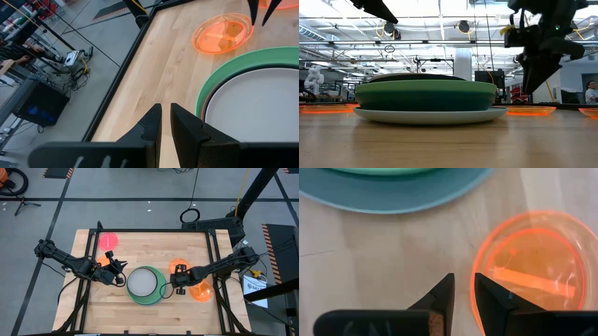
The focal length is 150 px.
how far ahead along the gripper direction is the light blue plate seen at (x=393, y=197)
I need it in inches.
1.6 inches ahead.
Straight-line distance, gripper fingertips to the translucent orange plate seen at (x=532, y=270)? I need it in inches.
Roughly 3.7 inches.
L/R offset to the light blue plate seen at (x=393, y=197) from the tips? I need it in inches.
Just about 2.3 inches to the left.
